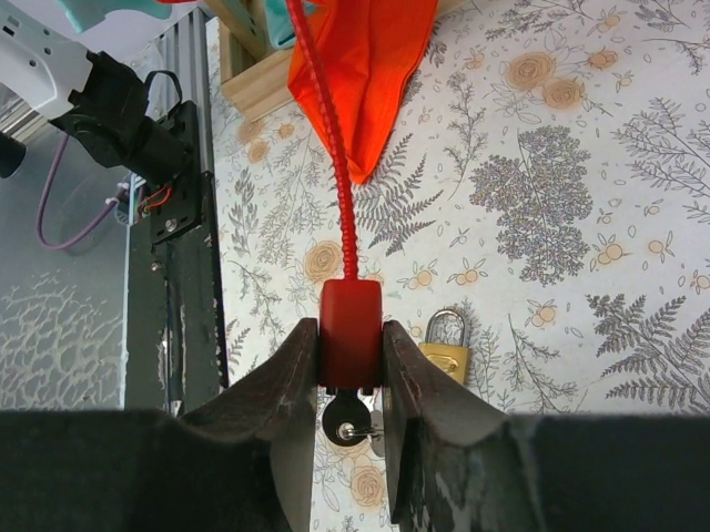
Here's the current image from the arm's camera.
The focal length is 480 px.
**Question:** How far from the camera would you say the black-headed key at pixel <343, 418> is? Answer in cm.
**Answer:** About 13.3 cm

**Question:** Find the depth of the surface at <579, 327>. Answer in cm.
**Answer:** About 31.0 cm

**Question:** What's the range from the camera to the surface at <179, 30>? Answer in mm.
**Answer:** About 720 mm

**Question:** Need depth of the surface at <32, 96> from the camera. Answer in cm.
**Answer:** About 43.2 cm

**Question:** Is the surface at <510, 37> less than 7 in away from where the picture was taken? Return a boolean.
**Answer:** False

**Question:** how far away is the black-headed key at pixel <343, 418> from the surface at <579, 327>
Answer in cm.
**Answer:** About 23.1 cm

